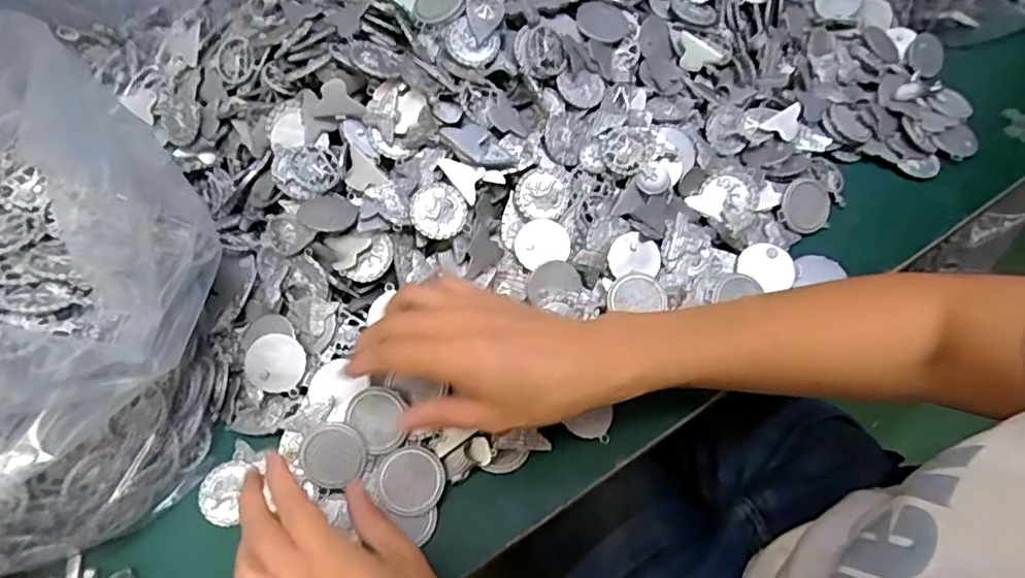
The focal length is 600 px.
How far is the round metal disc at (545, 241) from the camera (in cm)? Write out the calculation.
Edge pixels: (513, 244), (571, 244)
Real span ≈ 4.0 cm
Span in the image = 571 − 513 = 58 px
Depth = focal length × real span ÷ span in the image = 600 × 4.0 ÷ 58 = 41.4 cm
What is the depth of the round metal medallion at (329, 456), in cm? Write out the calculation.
Edge pixels: (298, 456), (368, 456)
Real span ≈ 4.3 cm
Span in the image = 368 − 298 = 70 px
Depth = focal length × real span ÷ span in the image = 600 × 4.3 ÷ 70 = 36.9 cm
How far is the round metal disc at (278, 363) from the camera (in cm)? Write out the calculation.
Edge pixels: (244, 363), (306, 363)
Real span ≈ 4.0 cm
Span in the image = 306 − 244 = 62 px
Depth = focal length × real span ÷ span in the image = 600 × 4.0 ÷ 62 = 38.7 cm
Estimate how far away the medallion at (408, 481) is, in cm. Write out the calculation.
Edge pixels: (371, 482), (446, 482)
Real span ≈ 4.6 cm
Span in the image = 446 − 371 = 75 px
Depth = focal length × real span ÷ span in the image = 600 × 4.6 ÷ 75 = 36.8 cm
